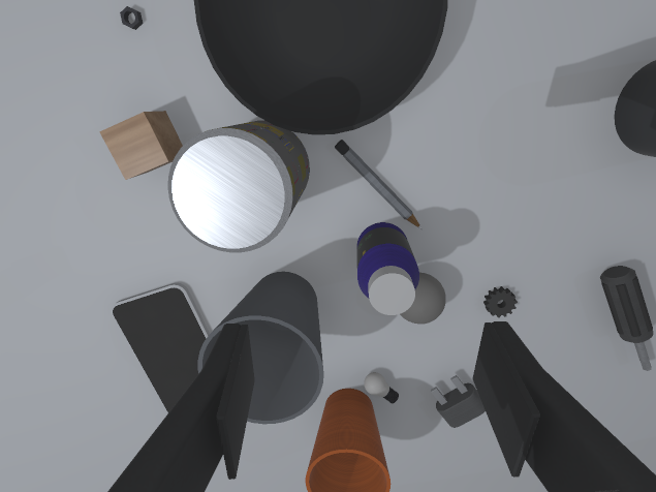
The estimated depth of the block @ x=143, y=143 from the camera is 30.9 cm.
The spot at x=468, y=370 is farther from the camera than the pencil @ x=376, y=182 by 6.1 cm.
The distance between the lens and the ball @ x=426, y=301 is 33.2 cm.
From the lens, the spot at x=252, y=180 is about 24.0 cm away.
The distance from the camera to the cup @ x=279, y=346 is 37.0 cm.
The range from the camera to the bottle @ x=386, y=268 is 27.8 cm.
